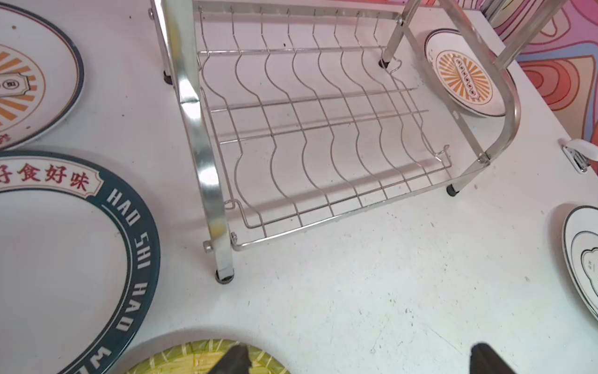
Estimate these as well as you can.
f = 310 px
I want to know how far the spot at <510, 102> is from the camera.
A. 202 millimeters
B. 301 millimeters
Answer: B
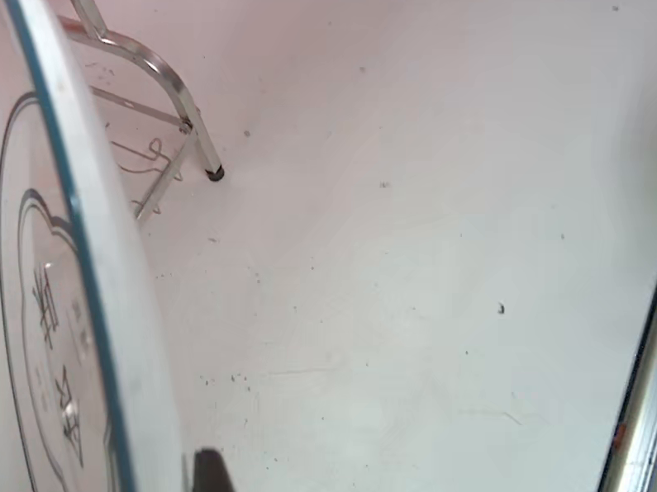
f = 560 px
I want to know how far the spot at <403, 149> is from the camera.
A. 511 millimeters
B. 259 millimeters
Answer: A
